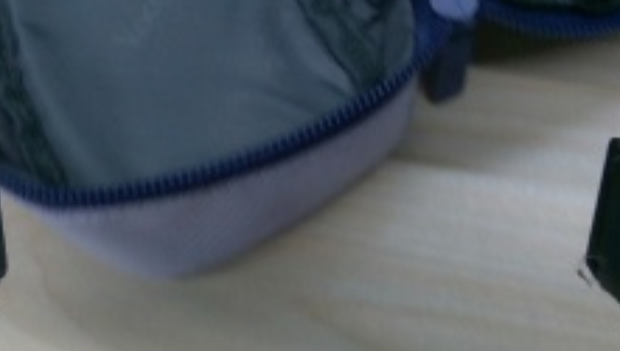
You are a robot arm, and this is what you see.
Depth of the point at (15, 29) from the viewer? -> 6.8 in
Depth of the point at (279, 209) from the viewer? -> 5.9 in
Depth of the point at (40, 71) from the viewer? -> 6.6 in
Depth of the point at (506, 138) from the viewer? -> 6.6 in
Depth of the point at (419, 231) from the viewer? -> 6.3 in
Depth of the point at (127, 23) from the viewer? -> 7.0 in
